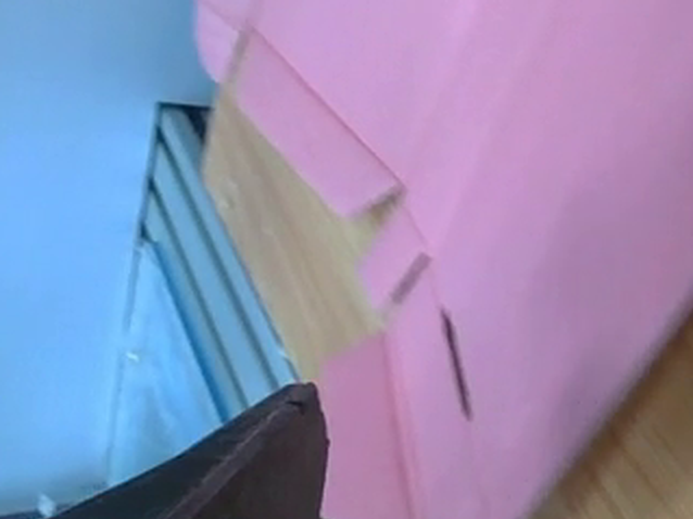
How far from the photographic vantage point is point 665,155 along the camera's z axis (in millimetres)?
166

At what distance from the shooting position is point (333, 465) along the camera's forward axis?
0.819ft

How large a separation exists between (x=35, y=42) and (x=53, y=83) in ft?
0.071

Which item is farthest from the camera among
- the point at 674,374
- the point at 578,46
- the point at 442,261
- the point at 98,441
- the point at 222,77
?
the point at 98,441

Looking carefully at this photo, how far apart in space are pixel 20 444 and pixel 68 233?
6.31 inches

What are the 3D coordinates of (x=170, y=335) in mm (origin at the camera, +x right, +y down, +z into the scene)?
(-81, 37, 470)

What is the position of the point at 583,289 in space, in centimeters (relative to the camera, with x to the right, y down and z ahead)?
(4.8, 0.6, 18.5)

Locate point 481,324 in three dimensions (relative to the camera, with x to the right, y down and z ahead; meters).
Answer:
(0.033, 0.016, 0.220)

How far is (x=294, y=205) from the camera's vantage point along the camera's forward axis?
34.3 centimetres

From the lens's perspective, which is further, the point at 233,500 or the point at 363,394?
the point at 363,394

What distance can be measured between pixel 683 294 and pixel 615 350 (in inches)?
0.86

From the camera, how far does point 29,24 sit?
17.28 inches

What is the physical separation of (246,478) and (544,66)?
5.10 inches

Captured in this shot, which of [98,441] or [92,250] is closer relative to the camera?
[92,250]

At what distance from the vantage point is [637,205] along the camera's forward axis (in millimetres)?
172

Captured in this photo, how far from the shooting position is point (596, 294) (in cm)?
18.0

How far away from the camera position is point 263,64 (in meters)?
0.305

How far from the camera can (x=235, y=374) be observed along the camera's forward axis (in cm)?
40.5

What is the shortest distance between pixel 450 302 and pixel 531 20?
0.236ft

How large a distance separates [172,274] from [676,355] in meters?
0.342

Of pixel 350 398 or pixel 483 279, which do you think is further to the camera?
pixel 350 398

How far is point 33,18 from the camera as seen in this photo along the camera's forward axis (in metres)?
0.437

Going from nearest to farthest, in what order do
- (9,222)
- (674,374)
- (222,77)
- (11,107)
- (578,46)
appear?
(674,374) < (578,46) < (222,77) < (11,107) < (9,222)
